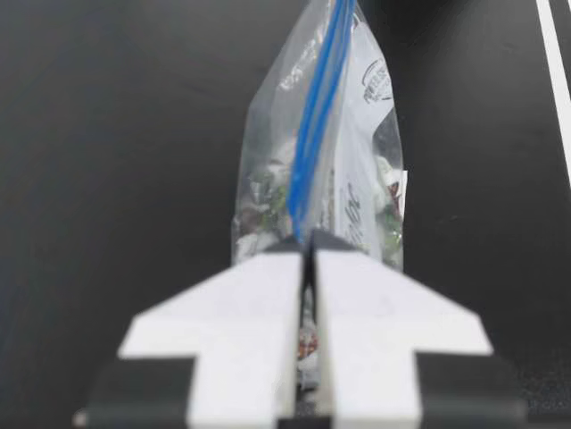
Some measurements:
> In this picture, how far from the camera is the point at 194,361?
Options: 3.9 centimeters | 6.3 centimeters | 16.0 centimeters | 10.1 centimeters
6.3 centimeters
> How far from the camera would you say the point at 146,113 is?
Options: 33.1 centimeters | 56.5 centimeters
33.1 centimeters
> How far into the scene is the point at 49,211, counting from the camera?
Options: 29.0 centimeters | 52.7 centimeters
29.0 centimeters
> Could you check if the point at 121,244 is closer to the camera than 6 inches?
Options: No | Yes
No
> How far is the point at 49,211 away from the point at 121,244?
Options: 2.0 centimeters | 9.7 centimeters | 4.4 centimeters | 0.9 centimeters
4.4 centimeters
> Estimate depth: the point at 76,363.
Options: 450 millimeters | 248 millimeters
248 millimeters
